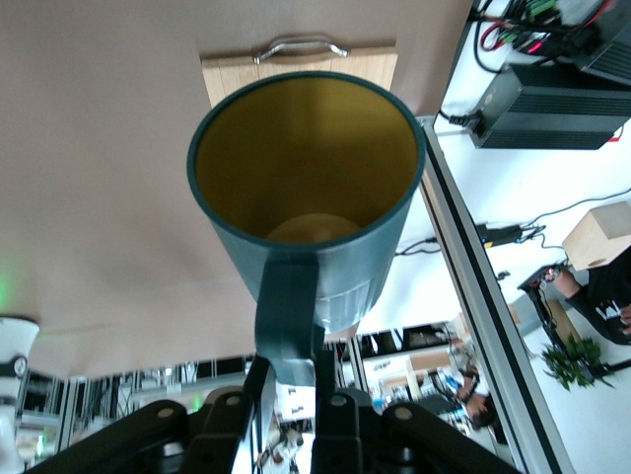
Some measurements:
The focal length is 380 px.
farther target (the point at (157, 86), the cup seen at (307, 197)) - the point at (157, 86)
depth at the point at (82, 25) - 0.396 m
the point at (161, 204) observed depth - 0.674 m
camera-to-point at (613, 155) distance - 0.789 m
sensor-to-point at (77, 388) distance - 1.584 m
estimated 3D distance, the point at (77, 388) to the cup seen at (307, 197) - 1.834 m
